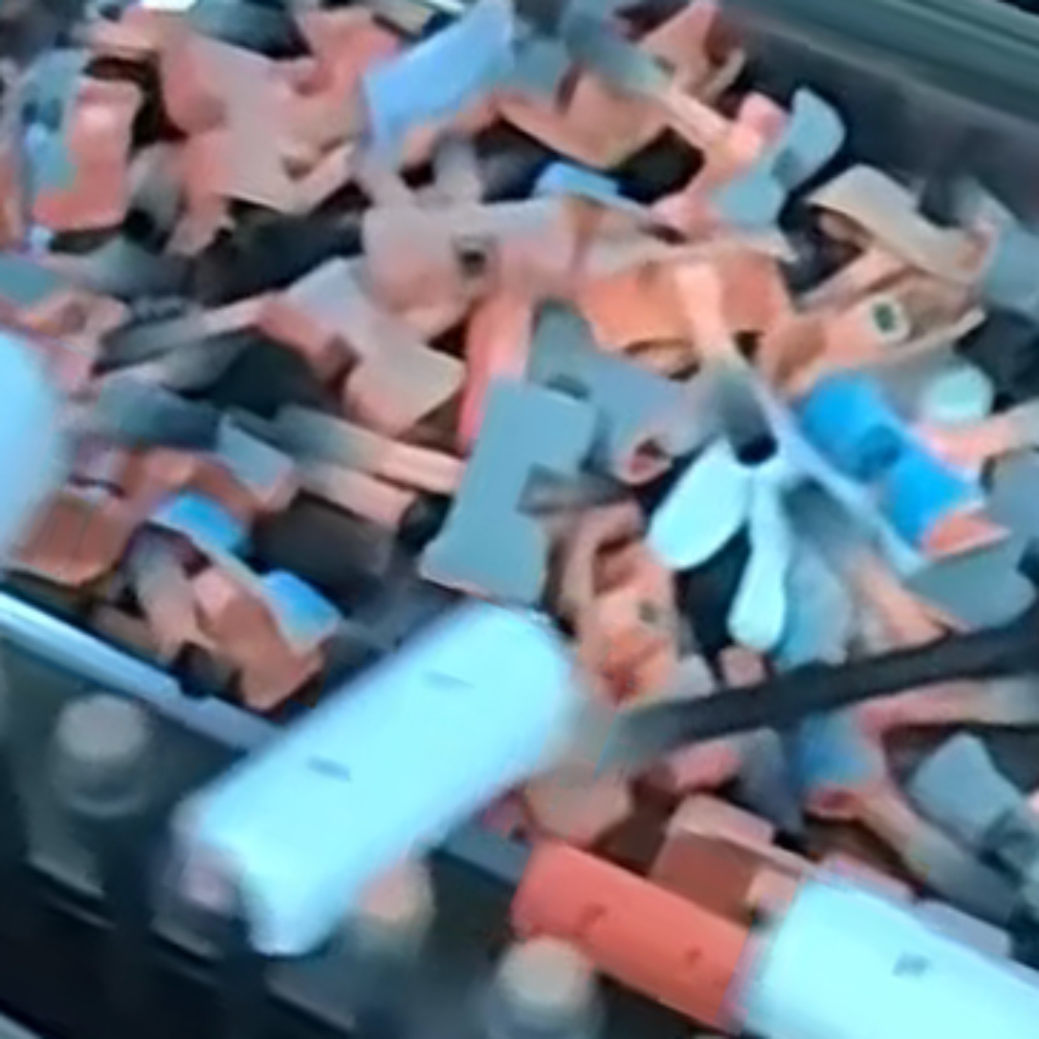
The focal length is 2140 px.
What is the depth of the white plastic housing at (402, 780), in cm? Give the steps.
Opposite edges: (203, 910), (555, 631)
Real span ≈ 8.4 cm
Span in pixels = sqrt((555 - 203)^2 + (910 - 631)^2) = 449 px
Depth = focal length * real span / span in pixels = 2140 * 8.4 / 449 = 40.0 cm
